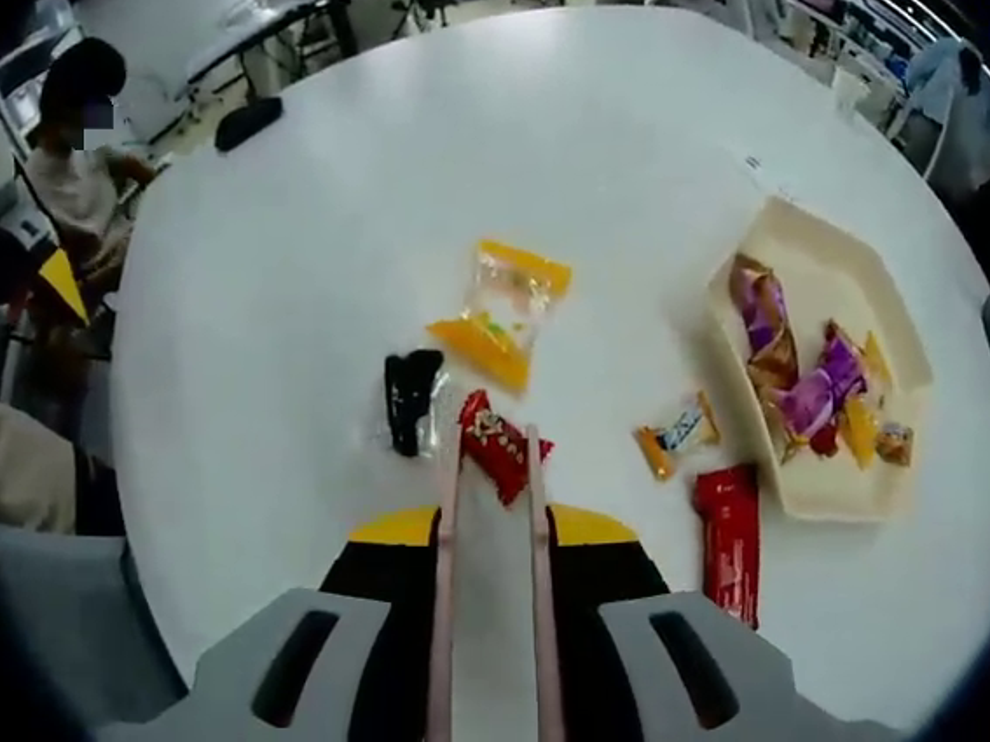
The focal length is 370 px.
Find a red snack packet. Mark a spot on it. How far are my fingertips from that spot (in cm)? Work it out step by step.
Where the fingertips would meet: pixel (525, 486), depth ~ 12.8 cm
Red snack packet: pixel (495, 444), depth ~ 14.8 cm
Forward = object depth - fingertip depth = 14.8 - 12.8 = 2.0 cm
Right of the fingertips ~ -1.1 cm
Down from the fingertips ~ -1.0 cm
Distance = sqrt(forward**2 + right**2 + down**2) = sqrt(2.0**2 + (-1.1)**2 + (-1.0)**2) = 2.5 cm
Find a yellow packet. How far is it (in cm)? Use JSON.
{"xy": [517, 283], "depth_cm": 18.2}
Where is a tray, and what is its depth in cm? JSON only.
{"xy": [805, 257], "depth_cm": 18.9}
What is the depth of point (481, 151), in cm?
25.6
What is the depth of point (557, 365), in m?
0.177
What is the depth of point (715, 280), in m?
0.160
